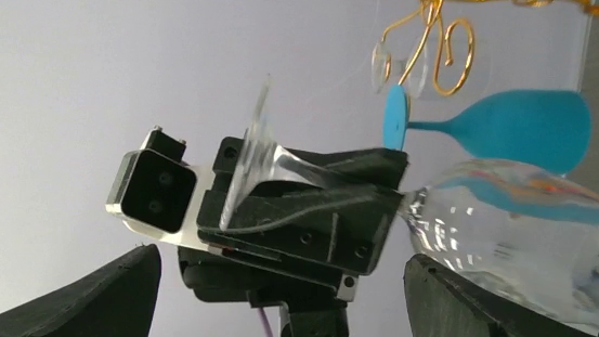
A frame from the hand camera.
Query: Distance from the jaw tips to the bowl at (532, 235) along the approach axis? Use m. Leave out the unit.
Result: 0.034
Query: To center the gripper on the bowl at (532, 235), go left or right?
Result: right
